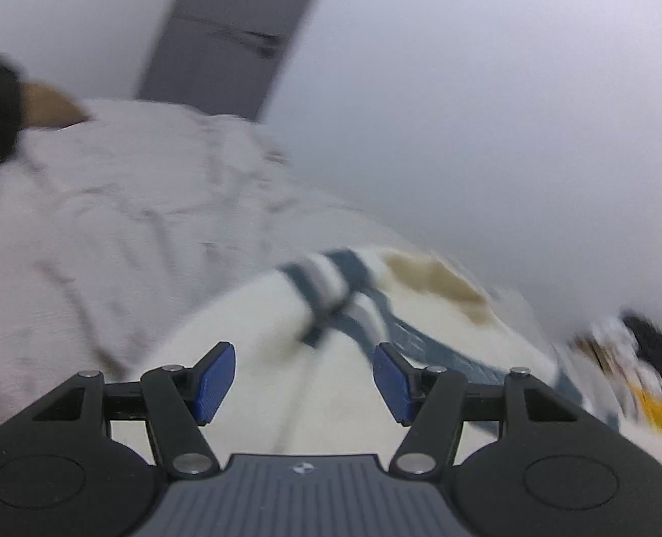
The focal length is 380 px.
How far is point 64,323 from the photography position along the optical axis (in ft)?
0.988

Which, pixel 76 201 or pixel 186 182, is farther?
pixel 186 182

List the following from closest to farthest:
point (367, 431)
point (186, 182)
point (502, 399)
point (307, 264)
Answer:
point (502, 399) < point (367, 431) < point (307, 264) < point (186, 182)

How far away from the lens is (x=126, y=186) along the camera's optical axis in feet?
1.825

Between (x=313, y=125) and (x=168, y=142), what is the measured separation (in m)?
0.756

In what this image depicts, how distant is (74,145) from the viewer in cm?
59.5

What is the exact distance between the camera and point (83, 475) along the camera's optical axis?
0.161ft

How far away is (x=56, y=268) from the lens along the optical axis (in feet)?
1.162

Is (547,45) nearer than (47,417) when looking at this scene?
No

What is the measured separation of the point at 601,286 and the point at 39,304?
157.1 centimetres

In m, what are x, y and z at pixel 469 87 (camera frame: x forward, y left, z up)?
(1.185, -0.507, 0.647)

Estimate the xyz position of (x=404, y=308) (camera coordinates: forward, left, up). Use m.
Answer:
(0.653, -0.128, -0.069)

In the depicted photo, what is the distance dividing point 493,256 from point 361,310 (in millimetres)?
975

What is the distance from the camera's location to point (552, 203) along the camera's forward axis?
3.843ft

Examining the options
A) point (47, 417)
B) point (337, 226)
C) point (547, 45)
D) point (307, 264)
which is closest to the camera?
point (47, 417)

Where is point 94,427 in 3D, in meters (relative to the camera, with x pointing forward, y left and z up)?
(0.063, 0.050, -0.034)

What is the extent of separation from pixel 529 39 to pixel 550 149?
423 millimetres

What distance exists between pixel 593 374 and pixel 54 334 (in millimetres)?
1040

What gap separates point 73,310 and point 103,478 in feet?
1.154

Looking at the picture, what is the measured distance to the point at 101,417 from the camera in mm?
68

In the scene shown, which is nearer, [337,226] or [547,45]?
[337,226]

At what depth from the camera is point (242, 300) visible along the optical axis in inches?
14.48

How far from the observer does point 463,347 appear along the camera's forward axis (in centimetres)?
62.8
